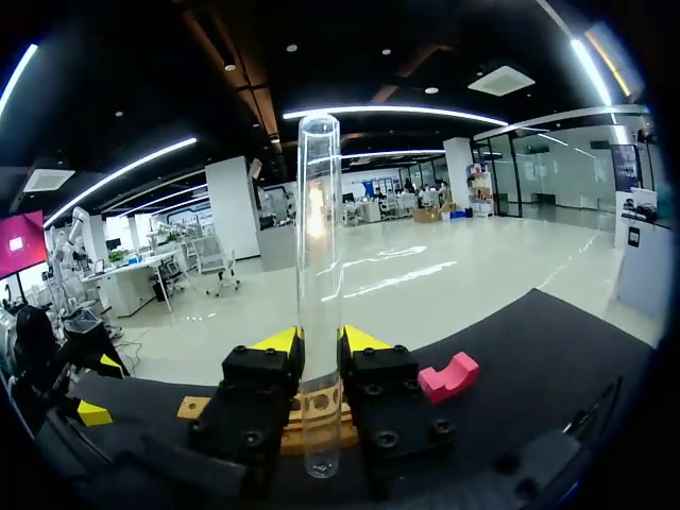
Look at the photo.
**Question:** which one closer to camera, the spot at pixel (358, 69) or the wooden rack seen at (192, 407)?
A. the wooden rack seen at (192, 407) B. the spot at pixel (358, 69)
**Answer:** A

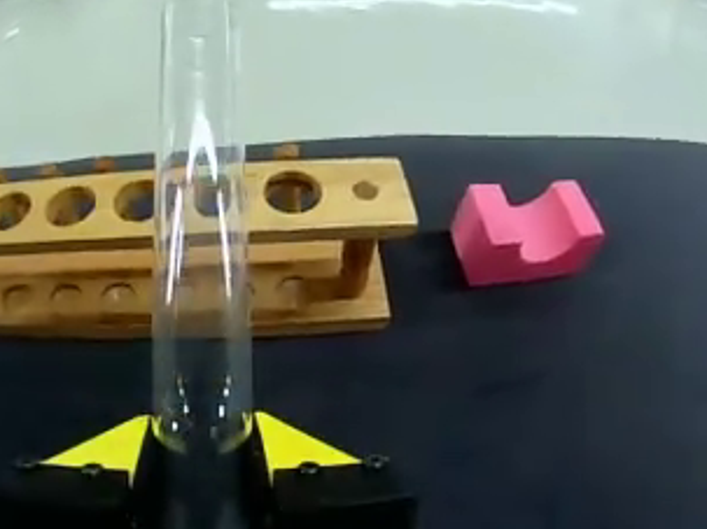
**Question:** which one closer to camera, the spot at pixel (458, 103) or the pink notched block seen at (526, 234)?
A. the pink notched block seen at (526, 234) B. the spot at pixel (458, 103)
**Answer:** A

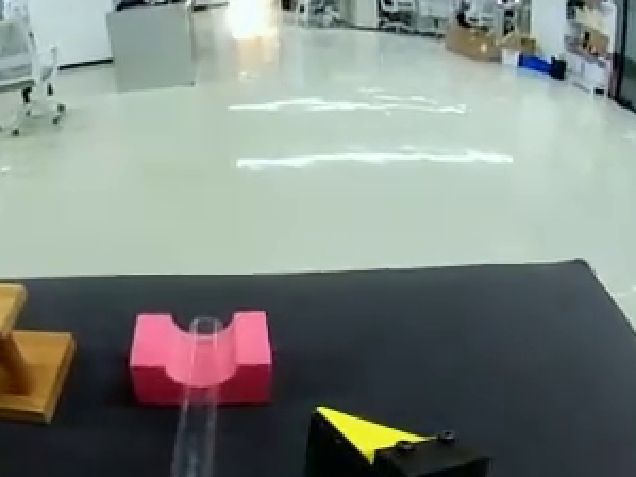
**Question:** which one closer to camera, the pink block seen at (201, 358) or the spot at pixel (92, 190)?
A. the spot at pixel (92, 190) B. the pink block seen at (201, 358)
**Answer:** B

